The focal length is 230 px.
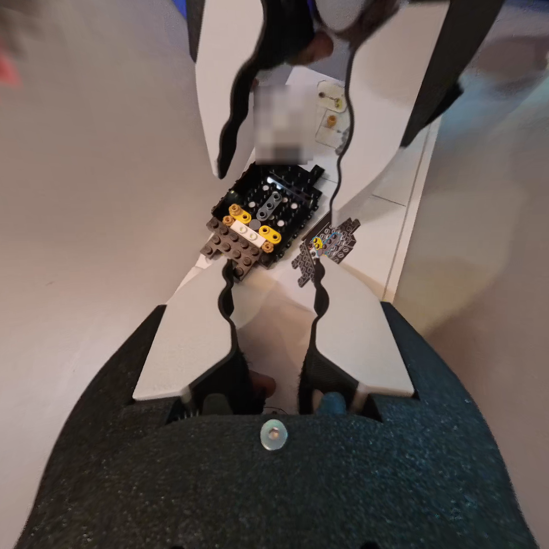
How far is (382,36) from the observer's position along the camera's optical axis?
3.13 inches

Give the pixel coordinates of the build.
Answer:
[326,246]

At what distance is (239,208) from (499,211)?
0.19m

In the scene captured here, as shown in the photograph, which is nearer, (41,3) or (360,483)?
(360,483)

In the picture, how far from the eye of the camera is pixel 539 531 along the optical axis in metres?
0.12

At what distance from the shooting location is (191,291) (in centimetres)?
9.9

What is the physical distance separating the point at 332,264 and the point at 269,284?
0.05 m

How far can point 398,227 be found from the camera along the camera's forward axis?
16.3 centimetres

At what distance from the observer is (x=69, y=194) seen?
161 millimetres

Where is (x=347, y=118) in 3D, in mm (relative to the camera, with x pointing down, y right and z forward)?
(-124, 58, 184)

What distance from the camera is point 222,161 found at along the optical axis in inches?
5.33

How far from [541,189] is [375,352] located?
22.0 centimetres

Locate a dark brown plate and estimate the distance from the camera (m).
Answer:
[231,246], 0.147 m

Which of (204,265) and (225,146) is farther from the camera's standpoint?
(204,265)

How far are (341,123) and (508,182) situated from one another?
0.444 feet

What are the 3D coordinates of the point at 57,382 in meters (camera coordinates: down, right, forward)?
(0.062, -0.124, 0.132)

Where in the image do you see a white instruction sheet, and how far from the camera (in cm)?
(371, 237), 16.0 cm

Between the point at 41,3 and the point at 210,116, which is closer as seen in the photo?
the point at 210,116

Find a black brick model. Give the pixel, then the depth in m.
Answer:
(267,220), 0.154 m

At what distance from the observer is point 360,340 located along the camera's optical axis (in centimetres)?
7.6

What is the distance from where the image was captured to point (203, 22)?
9.5 centimetres
